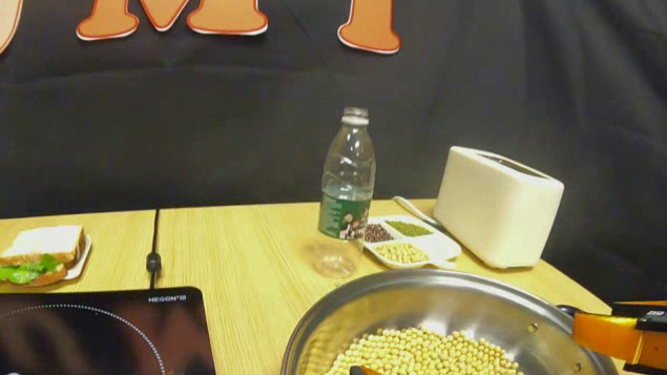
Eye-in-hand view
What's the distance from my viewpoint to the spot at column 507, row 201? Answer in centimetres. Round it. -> Approximately 46 cm
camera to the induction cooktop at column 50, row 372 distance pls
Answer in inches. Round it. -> Approximately 5 in
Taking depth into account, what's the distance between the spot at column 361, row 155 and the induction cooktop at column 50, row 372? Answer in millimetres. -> Approximately 384 mm
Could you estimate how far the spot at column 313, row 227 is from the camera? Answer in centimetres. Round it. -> Approximately 58 cm
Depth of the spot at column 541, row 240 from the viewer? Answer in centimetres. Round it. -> Approximately 47 cm
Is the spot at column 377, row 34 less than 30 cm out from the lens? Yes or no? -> No
